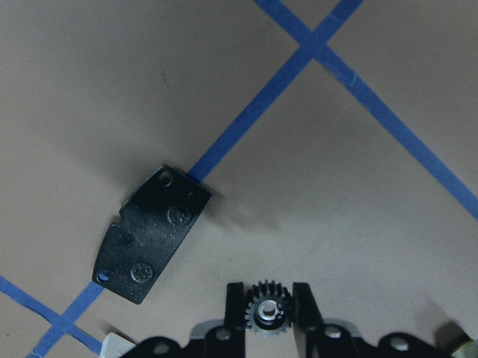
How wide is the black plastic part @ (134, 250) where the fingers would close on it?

0.036 meters

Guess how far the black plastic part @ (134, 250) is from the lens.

0.193 meters

